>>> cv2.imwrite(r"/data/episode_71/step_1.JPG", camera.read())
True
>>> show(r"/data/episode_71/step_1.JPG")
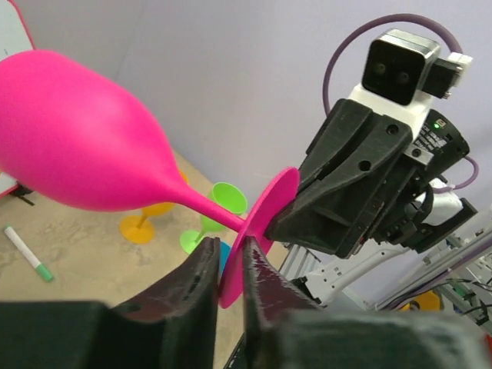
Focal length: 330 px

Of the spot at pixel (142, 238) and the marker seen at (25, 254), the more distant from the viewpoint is the spot at pixel (142, 238).
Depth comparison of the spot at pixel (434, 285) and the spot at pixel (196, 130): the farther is the spot at pixel (196, 130).
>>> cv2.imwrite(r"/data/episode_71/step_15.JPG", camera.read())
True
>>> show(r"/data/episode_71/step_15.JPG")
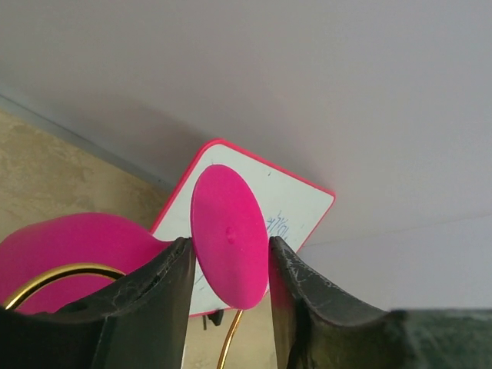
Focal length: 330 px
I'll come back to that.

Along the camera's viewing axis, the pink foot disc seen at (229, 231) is 16.4 cm out.
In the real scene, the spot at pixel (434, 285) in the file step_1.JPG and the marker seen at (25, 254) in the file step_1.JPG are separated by 88.0 cm, point to point.
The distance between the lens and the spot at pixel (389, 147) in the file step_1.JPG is 21.1 cm.
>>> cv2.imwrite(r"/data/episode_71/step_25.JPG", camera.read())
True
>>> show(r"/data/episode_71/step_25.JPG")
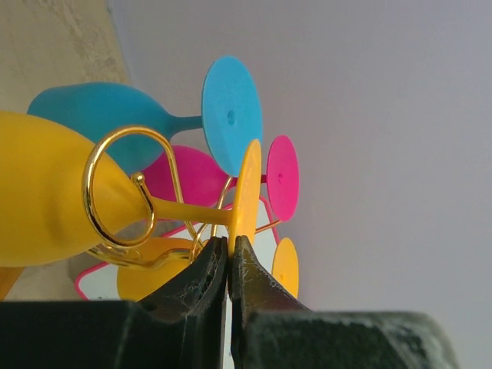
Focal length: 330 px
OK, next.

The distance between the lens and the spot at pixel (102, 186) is 14.0 cm.
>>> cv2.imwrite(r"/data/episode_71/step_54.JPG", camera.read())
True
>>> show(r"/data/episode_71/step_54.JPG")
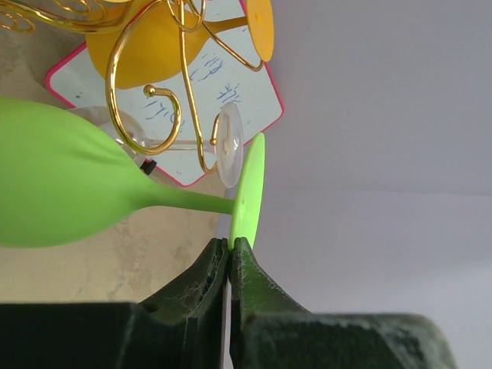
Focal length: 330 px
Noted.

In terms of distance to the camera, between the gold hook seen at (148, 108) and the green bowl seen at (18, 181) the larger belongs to the gold hook.
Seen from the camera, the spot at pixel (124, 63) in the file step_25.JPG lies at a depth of 58.1 cm.
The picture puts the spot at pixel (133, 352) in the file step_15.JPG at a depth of 6.5 cm.
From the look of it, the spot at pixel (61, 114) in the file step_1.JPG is 15.8 cm from the camera.
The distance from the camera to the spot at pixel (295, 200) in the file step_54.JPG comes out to 107.6 cm.
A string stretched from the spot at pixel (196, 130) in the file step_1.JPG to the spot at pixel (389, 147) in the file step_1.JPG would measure 80.6 cm.
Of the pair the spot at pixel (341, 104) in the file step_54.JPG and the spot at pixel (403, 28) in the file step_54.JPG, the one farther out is the spot at pixel (341, 104) in the file step_54.JPG.
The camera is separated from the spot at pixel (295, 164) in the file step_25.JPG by 31.2 cm.
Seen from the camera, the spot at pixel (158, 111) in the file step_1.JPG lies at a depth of 99.8 cm.
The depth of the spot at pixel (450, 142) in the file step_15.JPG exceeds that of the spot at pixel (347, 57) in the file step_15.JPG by 15.1 cm.
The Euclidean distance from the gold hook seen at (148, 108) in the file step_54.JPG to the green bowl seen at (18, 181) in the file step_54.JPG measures 43.6 cm.
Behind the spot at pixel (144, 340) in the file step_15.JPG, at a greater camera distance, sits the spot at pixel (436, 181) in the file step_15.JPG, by 57.5 cm.
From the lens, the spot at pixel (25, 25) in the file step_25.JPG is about 42.7 cm away.
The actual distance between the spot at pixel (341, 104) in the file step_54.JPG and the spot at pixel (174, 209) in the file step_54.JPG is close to 46.4 cm.
